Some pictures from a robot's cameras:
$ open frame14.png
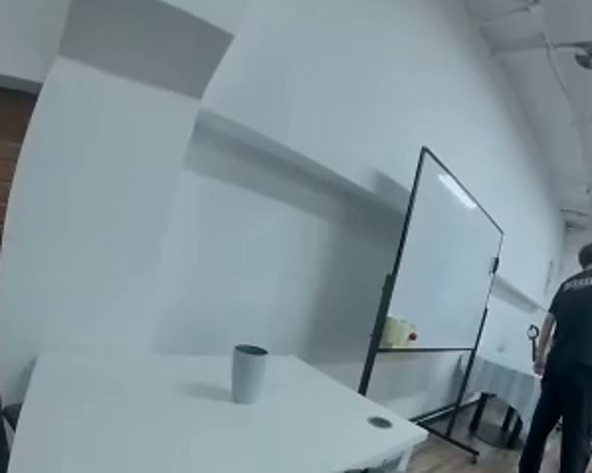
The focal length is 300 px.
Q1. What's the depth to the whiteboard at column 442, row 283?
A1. 1.37 m

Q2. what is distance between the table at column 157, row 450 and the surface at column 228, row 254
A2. 0.77 m

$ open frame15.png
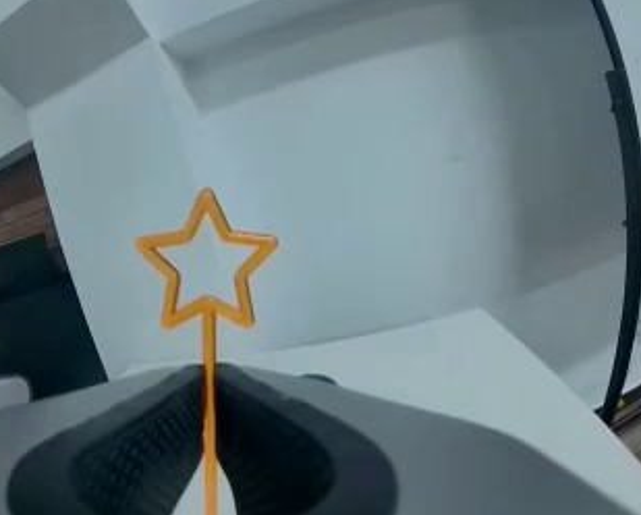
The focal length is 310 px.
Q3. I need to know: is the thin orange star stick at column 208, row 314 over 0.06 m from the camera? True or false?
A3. true

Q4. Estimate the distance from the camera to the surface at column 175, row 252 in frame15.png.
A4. 0.60 m

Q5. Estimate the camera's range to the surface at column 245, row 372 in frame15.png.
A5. 0.11 m

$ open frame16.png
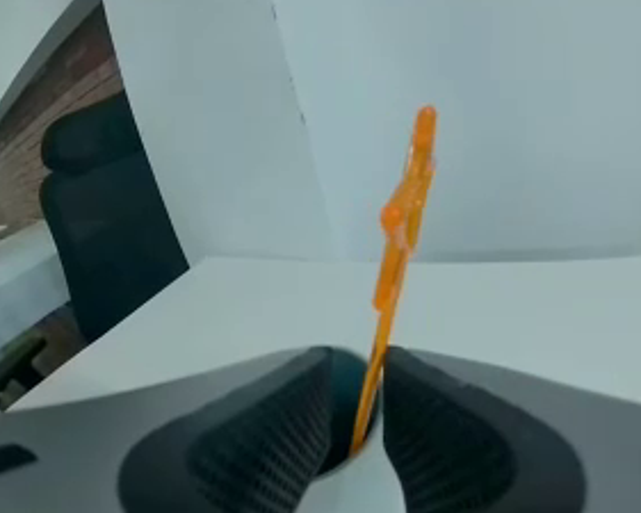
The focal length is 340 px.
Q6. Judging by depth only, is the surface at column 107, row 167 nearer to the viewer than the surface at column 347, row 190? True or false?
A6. false

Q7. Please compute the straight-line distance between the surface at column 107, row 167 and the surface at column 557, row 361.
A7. 0.96 m

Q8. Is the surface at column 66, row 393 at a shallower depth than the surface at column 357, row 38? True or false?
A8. true

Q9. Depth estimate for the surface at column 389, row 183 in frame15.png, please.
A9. 0.77 m

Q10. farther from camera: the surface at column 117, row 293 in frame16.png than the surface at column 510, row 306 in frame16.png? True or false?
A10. true

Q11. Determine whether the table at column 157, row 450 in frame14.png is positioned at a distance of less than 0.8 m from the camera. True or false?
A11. true

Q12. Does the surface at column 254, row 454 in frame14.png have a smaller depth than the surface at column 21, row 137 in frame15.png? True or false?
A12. true

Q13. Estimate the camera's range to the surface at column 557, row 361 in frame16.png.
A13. 0.25 m

